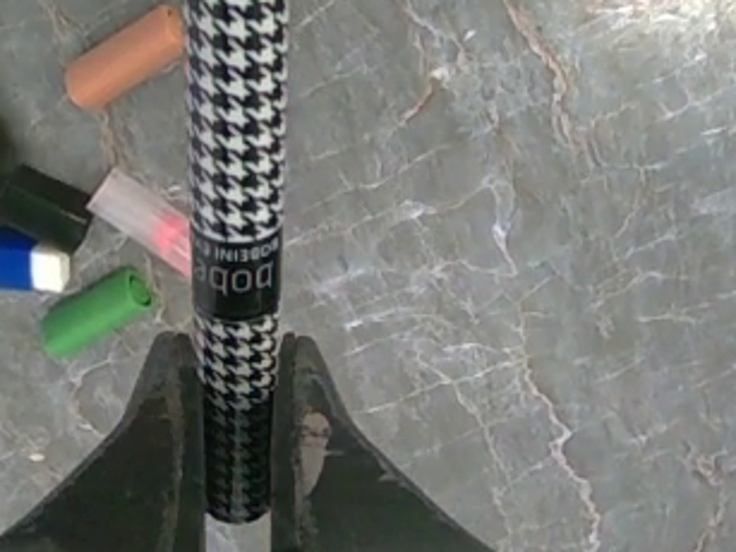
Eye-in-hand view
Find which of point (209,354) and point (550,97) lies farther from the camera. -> point (550,97)
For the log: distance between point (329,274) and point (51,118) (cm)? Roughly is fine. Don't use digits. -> eight centimetres
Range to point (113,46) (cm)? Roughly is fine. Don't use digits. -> twenty-three centimetres
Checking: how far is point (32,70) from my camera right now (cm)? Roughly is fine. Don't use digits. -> twenty-four centimetres
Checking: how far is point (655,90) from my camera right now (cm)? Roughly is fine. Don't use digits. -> twenty-four centimetres
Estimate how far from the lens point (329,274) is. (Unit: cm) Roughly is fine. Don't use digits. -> twenty-seven centimetres
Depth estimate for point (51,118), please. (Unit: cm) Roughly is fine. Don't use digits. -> twenty-five centimetres
